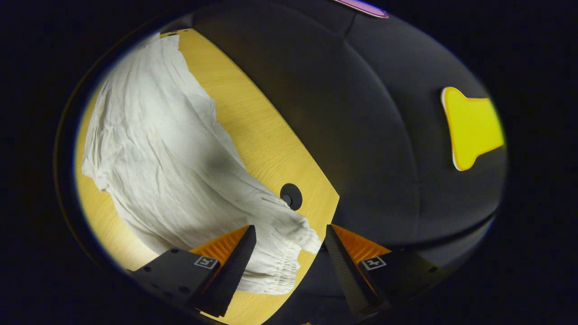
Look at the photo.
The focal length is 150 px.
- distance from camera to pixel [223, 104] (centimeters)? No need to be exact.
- 23 cm.
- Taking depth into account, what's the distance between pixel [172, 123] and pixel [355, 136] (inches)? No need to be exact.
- 12 in.
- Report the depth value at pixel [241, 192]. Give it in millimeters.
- 186 mm.
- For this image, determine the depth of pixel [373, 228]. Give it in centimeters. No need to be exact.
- 35 cm.
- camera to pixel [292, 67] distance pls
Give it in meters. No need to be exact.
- 0.22 m.
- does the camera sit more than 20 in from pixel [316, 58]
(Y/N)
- N.
